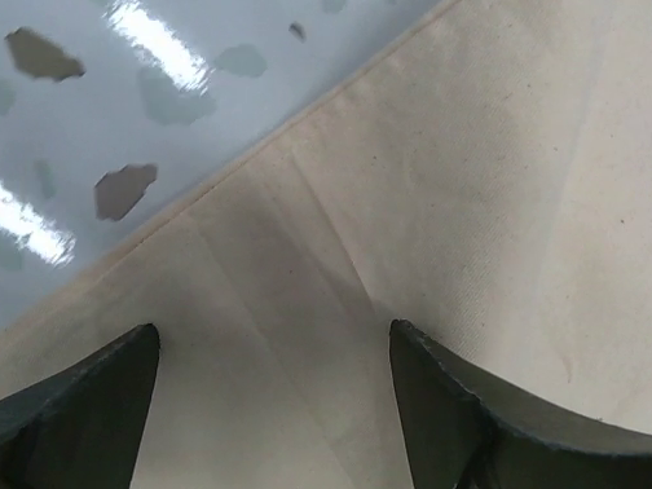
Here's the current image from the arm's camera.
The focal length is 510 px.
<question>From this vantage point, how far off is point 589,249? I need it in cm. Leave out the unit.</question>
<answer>17.7</answer>
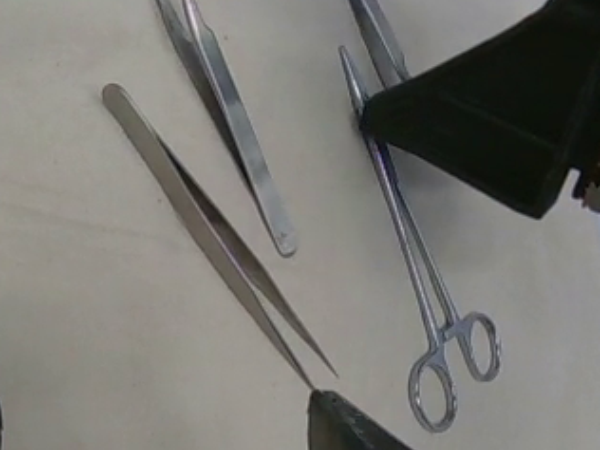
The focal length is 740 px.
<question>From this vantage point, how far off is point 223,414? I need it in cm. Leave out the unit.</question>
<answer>23.0</answer>
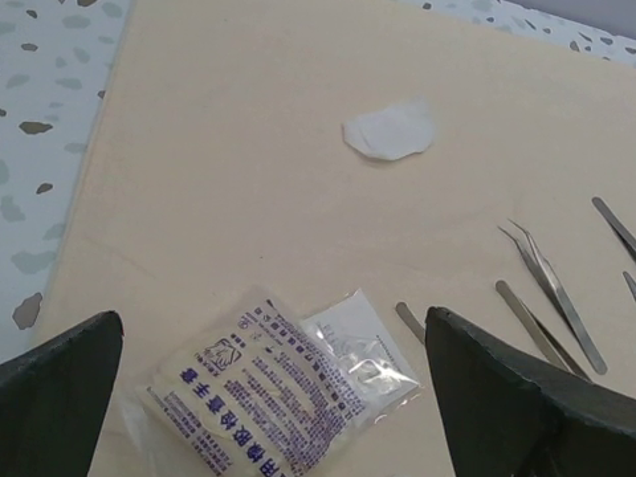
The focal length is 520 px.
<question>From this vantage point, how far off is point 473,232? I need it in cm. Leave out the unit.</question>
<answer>37.3</answer>
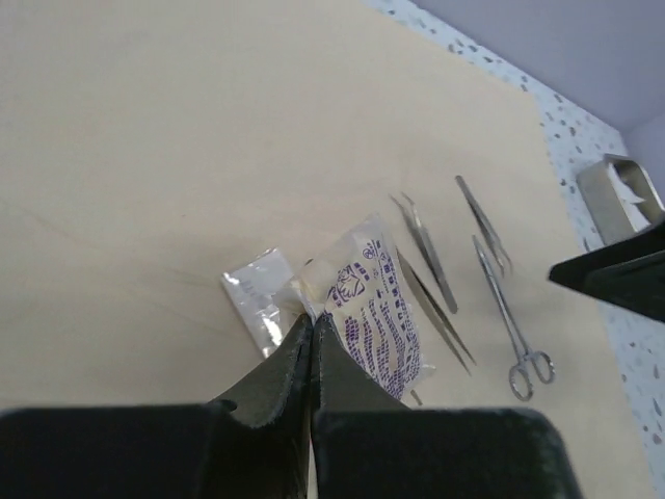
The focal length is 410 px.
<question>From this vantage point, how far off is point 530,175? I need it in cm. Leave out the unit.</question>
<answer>52.6</answer>
